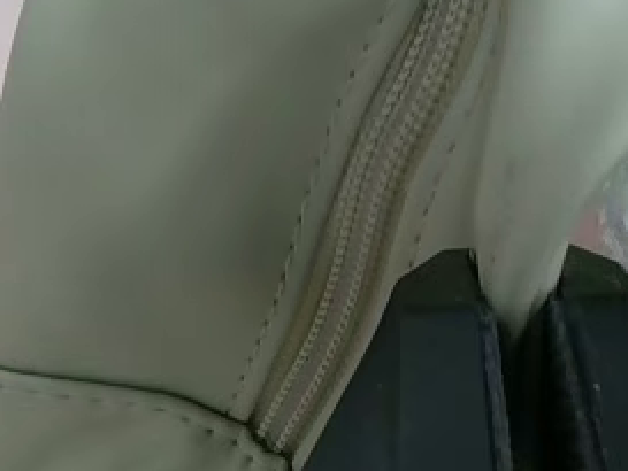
Length of the straight line joining the point at 433,145 and the point at 590,435? Report lengths in mm.
=> 44 millimeters
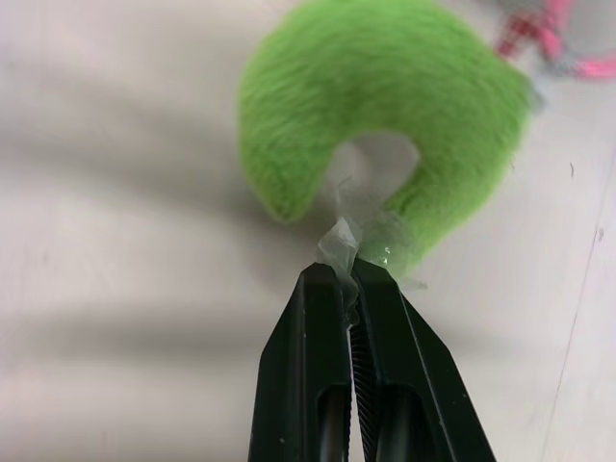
Length of the straight line joining the point at 442,127 and the point at 355,297? Report lengths in mm.
=> 43 millimeters
